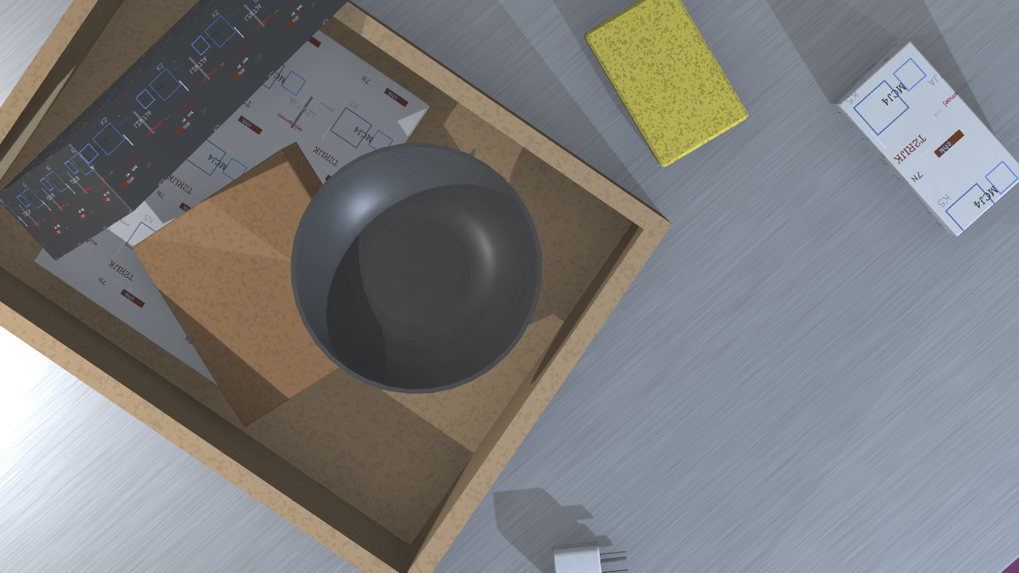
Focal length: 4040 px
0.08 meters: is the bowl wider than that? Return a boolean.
true
